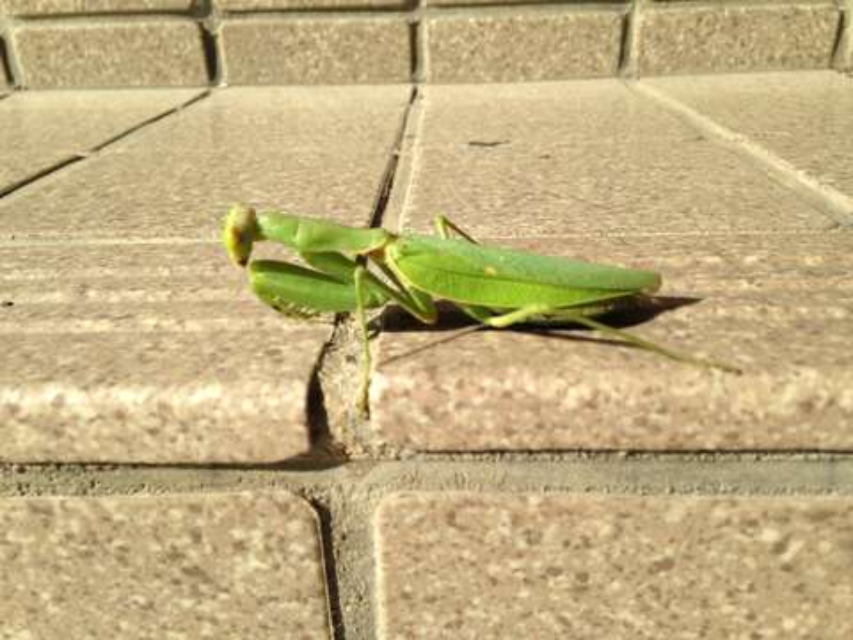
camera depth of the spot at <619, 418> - 177 mm.
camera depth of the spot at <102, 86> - 478 mm.
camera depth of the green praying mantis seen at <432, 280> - 201 mm.
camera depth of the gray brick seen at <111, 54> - 467 mm.
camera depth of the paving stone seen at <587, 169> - 295 mm.
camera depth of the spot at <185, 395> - 178 mm.
